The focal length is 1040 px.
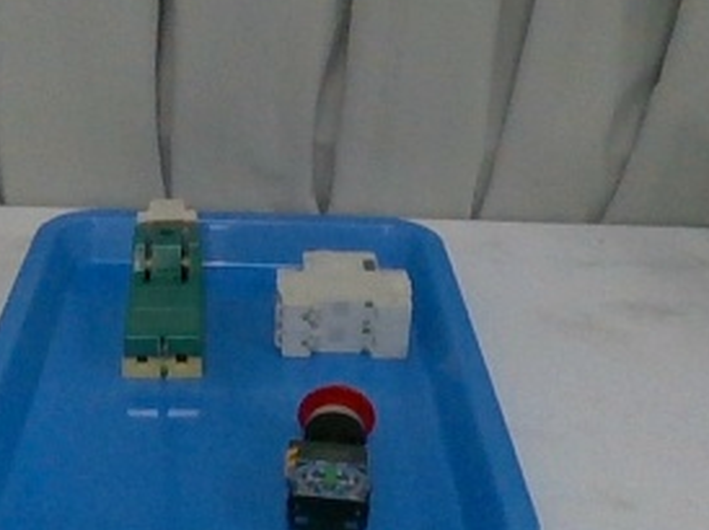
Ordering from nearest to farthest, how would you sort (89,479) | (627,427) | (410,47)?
1. (89,479)
2. (627,427)
3. (410,47)

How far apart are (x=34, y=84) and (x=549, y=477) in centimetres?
41.6

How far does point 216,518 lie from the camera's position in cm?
46.8

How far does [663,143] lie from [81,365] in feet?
1.385

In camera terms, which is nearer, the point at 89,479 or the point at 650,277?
the point at 89,479

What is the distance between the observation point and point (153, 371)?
1.823 feet

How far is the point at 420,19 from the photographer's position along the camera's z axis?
67.2cm

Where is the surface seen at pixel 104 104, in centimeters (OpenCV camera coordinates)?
(-17.1, -10.9, 69.5)

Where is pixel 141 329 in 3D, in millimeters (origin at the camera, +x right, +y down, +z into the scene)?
(-116, 35, 551)

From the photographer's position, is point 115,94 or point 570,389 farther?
point 115,94

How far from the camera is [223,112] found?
701mm

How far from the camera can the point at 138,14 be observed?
66.2 cm

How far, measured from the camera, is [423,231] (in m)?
0.677

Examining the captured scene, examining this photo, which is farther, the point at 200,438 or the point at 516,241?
the point at 516,241

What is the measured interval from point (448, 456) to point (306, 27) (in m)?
0.300

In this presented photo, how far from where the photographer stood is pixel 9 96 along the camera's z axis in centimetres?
68.3

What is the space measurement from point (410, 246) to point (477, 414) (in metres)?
0.186

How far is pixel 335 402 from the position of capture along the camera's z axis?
1.641 ft

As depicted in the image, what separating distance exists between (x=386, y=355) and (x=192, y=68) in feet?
0.777

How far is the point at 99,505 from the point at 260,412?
107mm

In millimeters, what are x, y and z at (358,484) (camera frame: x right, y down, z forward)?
(1, 96, 450)

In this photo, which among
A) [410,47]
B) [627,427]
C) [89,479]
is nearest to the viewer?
[89,479]

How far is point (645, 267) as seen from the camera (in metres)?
0.724
